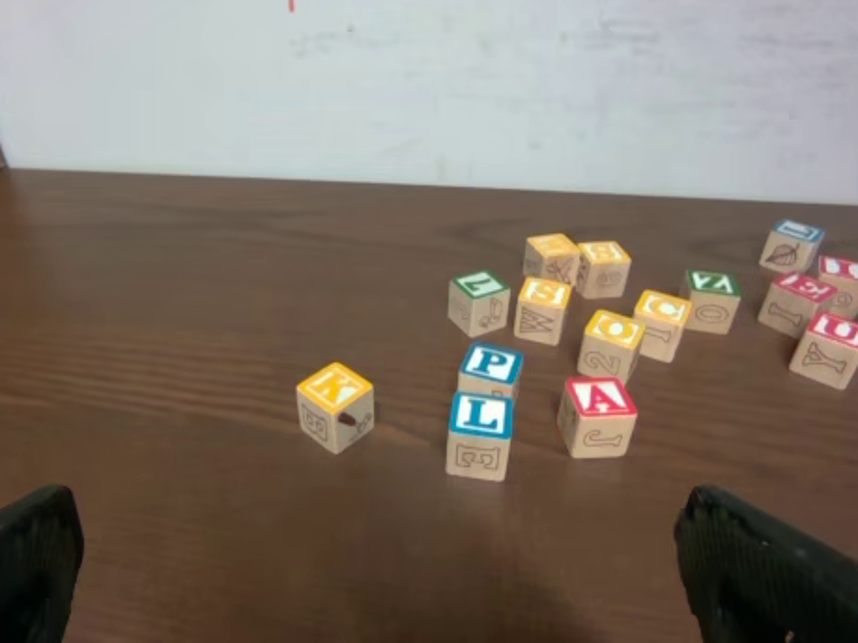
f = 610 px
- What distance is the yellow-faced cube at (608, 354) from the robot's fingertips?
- 289 millimeters
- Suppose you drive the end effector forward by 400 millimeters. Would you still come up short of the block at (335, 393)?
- No
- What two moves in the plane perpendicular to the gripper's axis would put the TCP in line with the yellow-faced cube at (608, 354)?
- Right 135 millimeters, down 106 millimeters
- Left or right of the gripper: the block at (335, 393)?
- Left
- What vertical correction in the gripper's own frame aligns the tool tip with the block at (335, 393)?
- Down 106 millimeters
